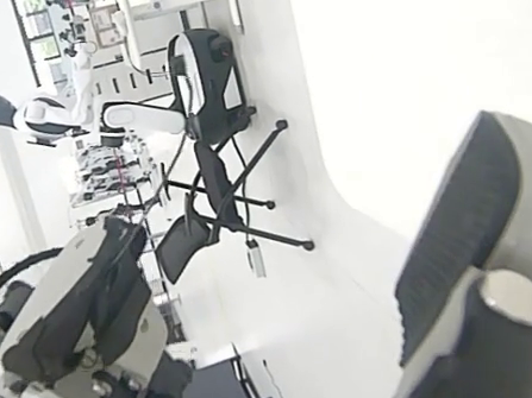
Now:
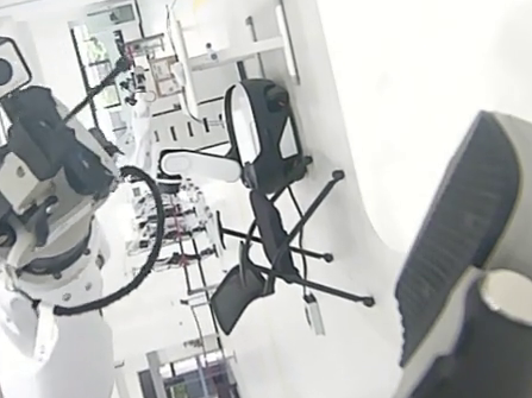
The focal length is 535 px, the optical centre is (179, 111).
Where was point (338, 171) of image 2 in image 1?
[282, 121]
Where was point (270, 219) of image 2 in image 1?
[215, 169]
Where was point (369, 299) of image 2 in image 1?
[309, 243]
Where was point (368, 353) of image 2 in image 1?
[308, 293]
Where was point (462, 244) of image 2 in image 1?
on the gripper
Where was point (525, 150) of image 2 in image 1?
on the gripper
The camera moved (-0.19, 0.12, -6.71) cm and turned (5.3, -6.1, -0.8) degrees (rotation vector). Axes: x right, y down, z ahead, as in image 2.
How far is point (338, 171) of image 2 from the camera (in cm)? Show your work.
In image 1: (282, 121)
Lens distortion: small
Corrected for the turn = (282, 121) rotated by (-5.3, 6.1, 0.8) degrees = (343, 174)
Parallax in x = 343 − 338 = 5 px, too small to triangulate
Depth ≈ 264.9 cm
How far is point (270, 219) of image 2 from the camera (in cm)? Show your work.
In image 1: (215, 169)
Lens distortion: small
Corrected for the turn = (215, 169) rotated by (-5.3, 6.1, 0.8) degrees = (273, 222)
Parallax in x = 273 − 270 = 3 px, too small to triangulate
Depth ≈ 290.4 cm
